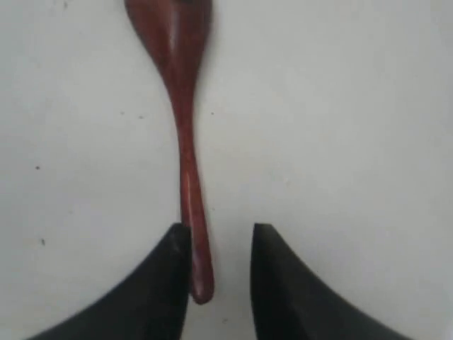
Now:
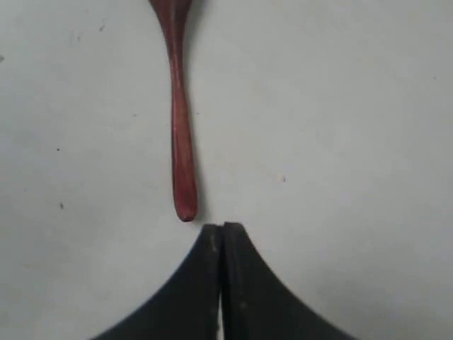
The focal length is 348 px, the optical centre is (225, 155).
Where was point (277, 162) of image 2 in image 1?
[285, 159]
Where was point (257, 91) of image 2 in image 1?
[273, 78]
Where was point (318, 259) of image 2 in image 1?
[310, 252]
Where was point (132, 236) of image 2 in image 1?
[132, 262]
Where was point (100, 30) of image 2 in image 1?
out of view
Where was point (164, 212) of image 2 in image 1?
hidden
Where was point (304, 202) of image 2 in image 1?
[304, 199]
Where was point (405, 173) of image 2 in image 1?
[383, 162]
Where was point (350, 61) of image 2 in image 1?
[357, 47]
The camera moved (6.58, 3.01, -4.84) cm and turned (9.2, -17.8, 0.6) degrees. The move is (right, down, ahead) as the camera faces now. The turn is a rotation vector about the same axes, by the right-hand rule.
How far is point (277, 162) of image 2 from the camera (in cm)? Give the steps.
In image 1: (285, 159)
Lens distortion: small
With the camera's turn undone = (285, 159) rotated by (-9.2, 17.8, -0.6) degrees = (409, 218)
Disparity in x = 409 - 277 = 132 px
Pixels from centre = 409 - 225 = 184 px
Depth = (focal length × move right - pixels from centre × move ahead) / disparity = (348 × 6.58 - 184 × (-4.84)) / 132 = (2289.84 - (-890.56)) / 132 = 3180.4 / 132 = 24.1 cm
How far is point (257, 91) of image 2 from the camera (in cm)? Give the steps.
In image 1: (273, 78)
Lens distortion: small
With the camera's turn undone = (273, 78) rotated by (-9.2, 17.8, -0.6) degrees = (389, 130)
Disparity in x = 389 - 257 = 132 px
Pixels from centre = 389 - 225 = 164 px
Depth = (focal length × move right - pixels from centre × move ahead) / disparity = (348 × 6.58 - 164 × (-4.84)) / 132 = (2289.84 - (-793.76)) / 132 = 3083.6 / 132 = 23.4 cm
